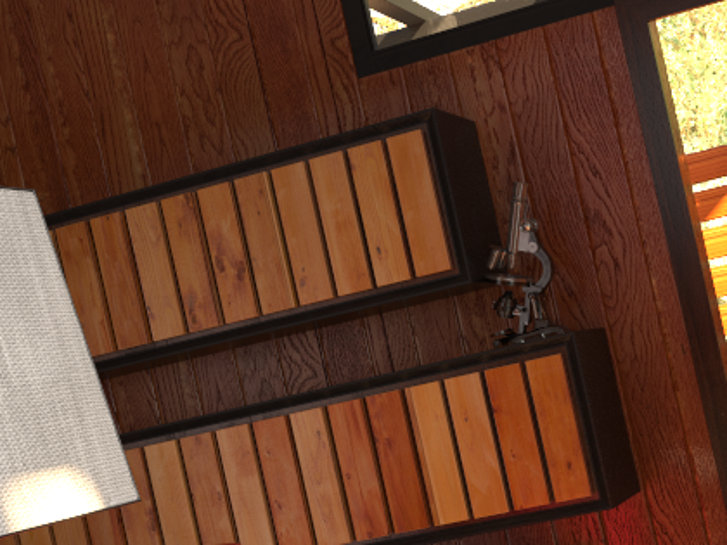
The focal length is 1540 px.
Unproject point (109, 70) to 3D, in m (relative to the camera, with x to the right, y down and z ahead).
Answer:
(-0.63, -0.51, 4.00)

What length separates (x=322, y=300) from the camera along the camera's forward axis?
3441mm

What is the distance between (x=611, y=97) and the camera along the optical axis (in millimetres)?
3524

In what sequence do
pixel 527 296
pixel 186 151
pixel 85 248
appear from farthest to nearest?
1. pixel 186 151
2. pixel 85 248
3. pixel 527 296

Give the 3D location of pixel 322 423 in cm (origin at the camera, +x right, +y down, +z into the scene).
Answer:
(-9, 34, 344)

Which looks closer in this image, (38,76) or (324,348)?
(324,348)

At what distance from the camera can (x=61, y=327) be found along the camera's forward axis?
4.26 ft

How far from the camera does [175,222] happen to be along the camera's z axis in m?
3.58

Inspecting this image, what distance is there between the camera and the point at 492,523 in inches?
131

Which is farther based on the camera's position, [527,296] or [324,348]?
[324,348]

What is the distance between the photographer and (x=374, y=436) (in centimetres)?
339

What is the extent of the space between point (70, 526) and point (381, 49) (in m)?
1.35

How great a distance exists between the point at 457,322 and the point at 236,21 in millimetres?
931

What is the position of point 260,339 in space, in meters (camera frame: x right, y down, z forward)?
(-0.25, 0.16, 3.74)

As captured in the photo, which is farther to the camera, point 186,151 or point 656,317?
point 186,151

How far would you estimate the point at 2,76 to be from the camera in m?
4.12

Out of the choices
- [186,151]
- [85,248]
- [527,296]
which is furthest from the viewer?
[186,151]

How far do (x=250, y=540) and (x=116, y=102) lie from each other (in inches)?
47.3

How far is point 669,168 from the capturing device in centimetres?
346

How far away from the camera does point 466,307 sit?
3.65 m

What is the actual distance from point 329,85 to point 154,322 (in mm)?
718

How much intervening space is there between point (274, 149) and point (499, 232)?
612mm

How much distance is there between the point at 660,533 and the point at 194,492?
3.53 ft
